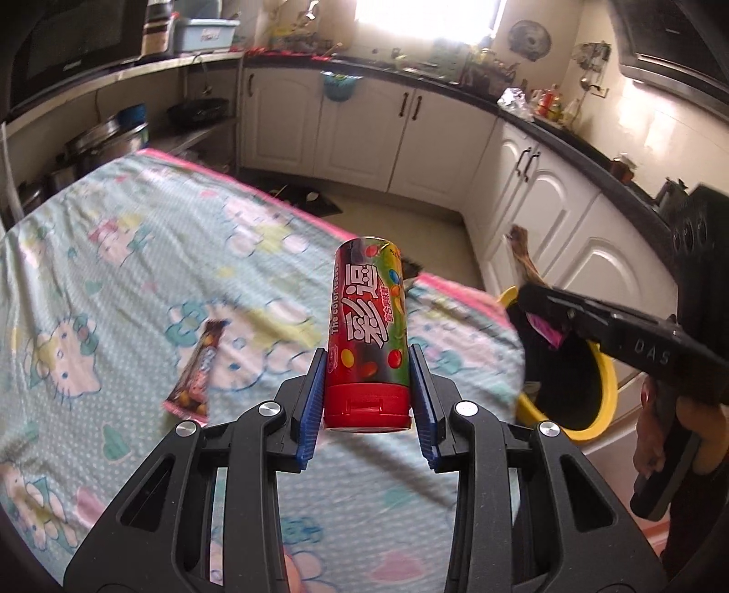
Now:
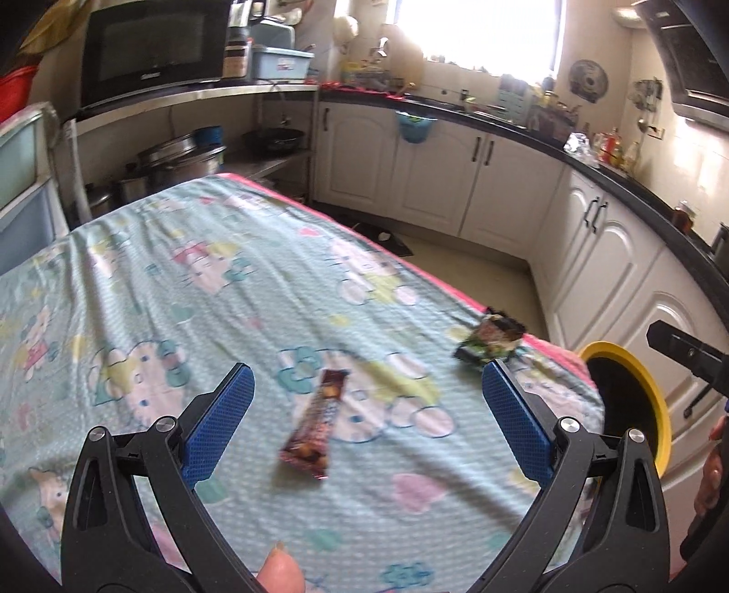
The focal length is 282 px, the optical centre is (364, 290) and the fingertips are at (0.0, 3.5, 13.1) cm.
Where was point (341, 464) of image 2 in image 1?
[220, 412]
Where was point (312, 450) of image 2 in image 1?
[190, 399]
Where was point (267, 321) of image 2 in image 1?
[160, 283]
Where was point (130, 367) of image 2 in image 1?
[53, 346]
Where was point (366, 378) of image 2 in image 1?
[245, 326]
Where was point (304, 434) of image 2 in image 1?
[183, 384]
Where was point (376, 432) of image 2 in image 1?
[253, 379]
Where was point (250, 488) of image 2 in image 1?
[145, 441]
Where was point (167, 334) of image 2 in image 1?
[81, 309]
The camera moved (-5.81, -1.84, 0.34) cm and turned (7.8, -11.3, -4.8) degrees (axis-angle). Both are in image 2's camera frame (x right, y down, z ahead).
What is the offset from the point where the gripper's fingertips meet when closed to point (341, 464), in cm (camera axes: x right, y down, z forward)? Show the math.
In image 1: (220, 412)
Lens distortion: too large to triangulate
Depth by eye ≈ 16.3 cm
Right of the camera ≈ -1.5 cm
Down from the camera ≈ 11.7 cm
Offset = (right, down, depth) − fingertips = (-1.5, 11.7, 16.3) − (0.0, 3.5, 13.1) = (-1.5, 8.2, 3.2) cm
Between the fingers? no
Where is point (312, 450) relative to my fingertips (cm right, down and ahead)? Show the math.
In image 1: (190, 399)
Lens distortion: too large to triangulate
Depth by eye ≈ 15.9 cm
Right of the camera ≈ -3.4 cm
Down from the camera ≈ 10.3 cm
Offset = (right, down, depth) − fingertips = (-3.4, 10.3, 15.9) − (0.0, 3.5, 13.1) = (-3.4, 6.8, 2.8) cm
Between the fingers? no
